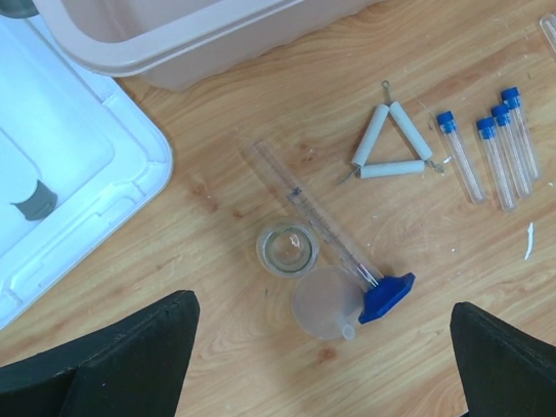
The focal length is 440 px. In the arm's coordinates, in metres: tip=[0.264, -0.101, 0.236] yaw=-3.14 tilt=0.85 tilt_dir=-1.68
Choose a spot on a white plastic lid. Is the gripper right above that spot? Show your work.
White plastic lid: pixel (16, 129)
Spot straight below the gripper: (298, 270)
Error right in the image ≈ -0.215 m
Error up in the image ≈ 0.101 m
Image right, in the arm's axes = (cos(yaw), sin(yaw)) = (cos(-3.14), sin(-3.14)) = (-1.000, -0.002)
Image up, in the arm's axes = (-sin(yaw), cos(yaw)) = (0.002, -1.000)
Move = error right · image right + error up · image up = -0.215 · (-1.000, -0.002) + 0.101 · (0.002, -1.000) = (0.215, -0.101) m
Goal = tip + move = (0.264, -0.101) + (0.215, -0.101) = (0.479, -0.202) m
Distance to move = √(0.215² + (-0.101)²) = 0.238 m
Lined up (within 0.02 m)? 0.238 ≥ 0.02, so no
